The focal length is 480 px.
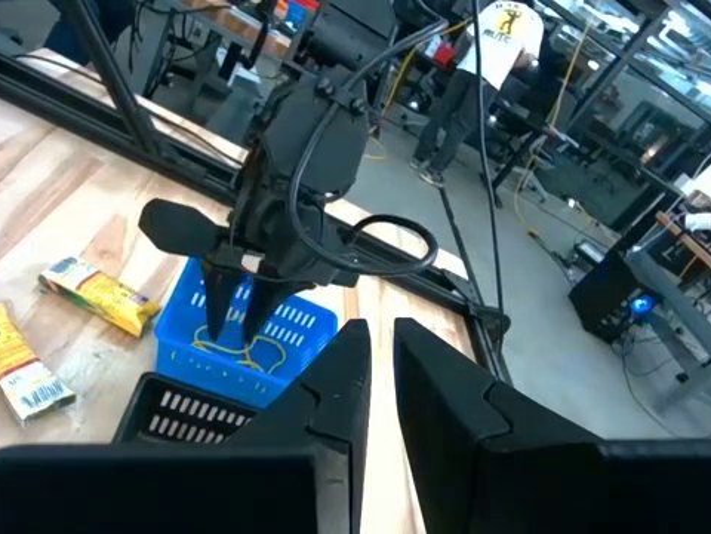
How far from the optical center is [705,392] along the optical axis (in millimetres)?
2931

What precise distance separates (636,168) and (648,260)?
1.287 metres

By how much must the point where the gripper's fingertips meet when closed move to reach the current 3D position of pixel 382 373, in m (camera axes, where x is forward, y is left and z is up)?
(0.433, -0.022, -0.101)

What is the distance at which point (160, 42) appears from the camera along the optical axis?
148.5 cm

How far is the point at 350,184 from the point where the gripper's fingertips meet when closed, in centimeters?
20.4

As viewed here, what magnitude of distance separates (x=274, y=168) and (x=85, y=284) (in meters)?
0.220

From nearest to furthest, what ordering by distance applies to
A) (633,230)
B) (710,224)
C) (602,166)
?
1. (710,224)
2. (633,230)
3. (602,166)

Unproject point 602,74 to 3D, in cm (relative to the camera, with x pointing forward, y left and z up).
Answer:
(387.3, -198.3, 154.4)

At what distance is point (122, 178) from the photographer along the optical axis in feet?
1.841

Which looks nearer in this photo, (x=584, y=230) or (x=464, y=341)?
(x=464, y=341)

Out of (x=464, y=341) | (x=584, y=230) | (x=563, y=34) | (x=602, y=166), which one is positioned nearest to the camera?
(x=464, y=341)

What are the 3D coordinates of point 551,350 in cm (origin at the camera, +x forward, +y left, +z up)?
(275.1, -111.1, -47.4)

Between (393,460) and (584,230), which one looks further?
(584,230)

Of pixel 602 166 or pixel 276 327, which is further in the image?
pixel 602 166

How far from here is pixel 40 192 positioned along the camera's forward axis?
475 millimetres

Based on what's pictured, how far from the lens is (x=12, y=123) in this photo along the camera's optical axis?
529 mm

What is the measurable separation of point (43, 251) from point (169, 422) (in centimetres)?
20.9

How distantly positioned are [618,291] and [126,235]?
3.381 m

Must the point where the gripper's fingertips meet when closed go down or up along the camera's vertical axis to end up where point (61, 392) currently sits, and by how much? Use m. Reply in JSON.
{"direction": "down", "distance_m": 0.067}

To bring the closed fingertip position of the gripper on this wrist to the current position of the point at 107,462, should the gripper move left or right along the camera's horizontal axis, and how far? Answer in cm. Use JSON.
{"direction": "left", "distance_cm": 2.6}

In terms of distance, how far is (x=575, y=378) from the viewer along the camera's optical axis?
263.2 centimetres

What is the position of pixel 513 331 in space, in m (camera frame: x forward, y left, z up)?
(2.679, -0.869, -0.355)

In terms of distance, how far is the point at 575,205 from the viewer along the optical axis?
4525mm

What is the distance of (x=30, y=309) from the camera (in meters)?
0.375

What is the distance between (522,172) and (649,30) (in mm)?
1423

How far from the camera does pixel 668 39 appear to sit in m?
3.787
